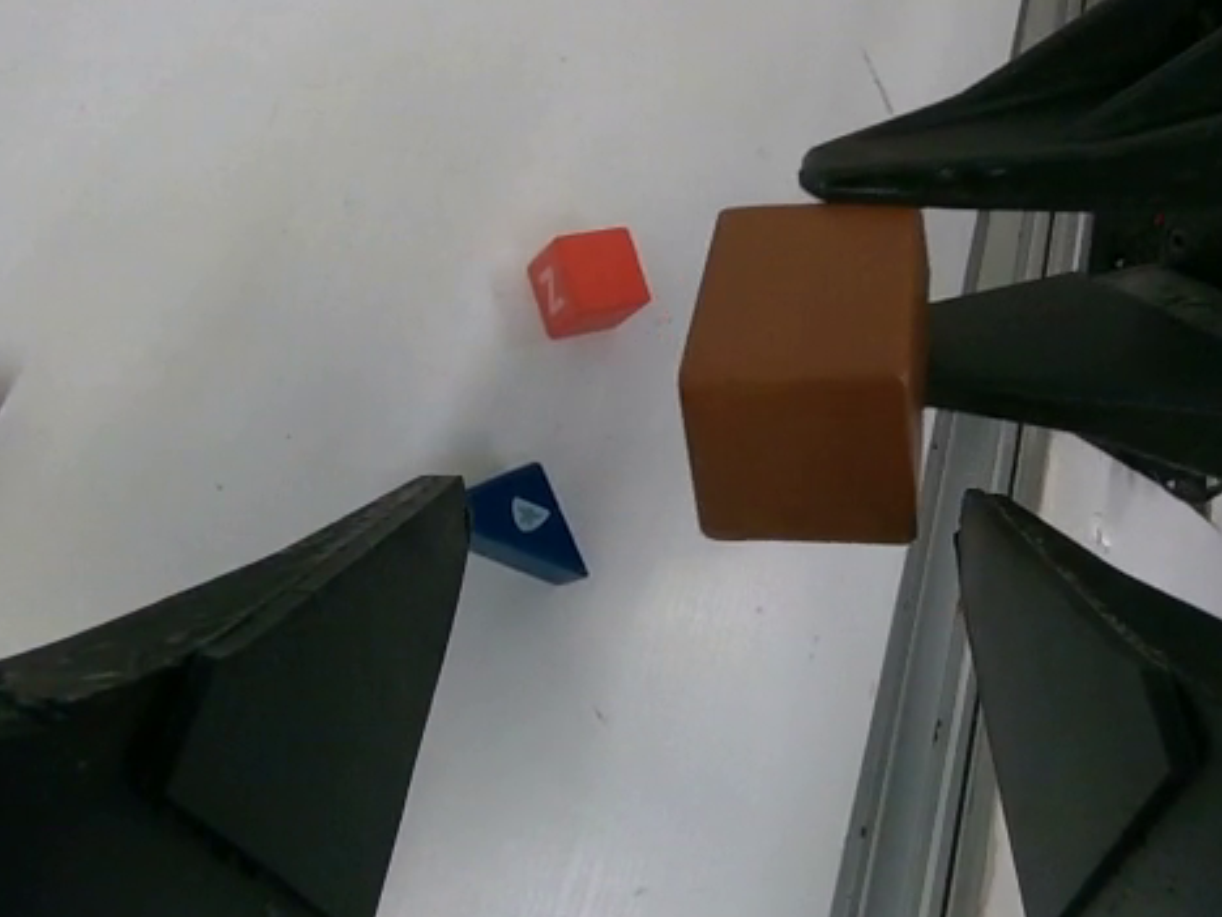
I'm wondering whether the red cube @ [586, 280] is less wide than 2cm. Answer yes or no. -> No
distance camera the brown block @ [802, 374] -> Looks like 12.9cm.
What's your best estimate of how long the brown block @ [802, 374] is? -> My estimate is 4.8cm.
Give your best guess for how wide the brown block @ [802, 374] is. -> I'd estimate 3.1cm.
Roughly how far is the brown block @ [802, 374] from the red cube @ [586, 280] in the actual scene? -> About 23.7cm, straight-line.
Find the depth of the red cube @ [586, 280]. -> 35.4cm from the camera.
